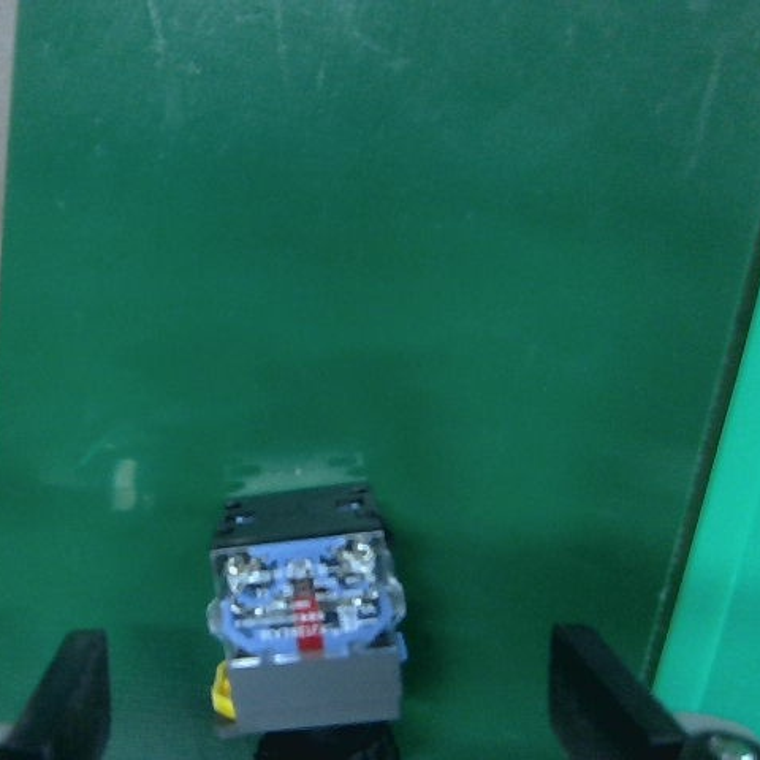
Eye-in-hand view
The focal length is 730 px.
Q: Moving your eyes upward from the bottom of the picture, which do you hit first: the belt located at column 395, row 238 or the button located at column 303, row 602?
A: the button
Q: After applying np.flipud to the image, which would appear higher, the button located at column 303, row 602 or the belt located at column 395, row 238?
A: the button
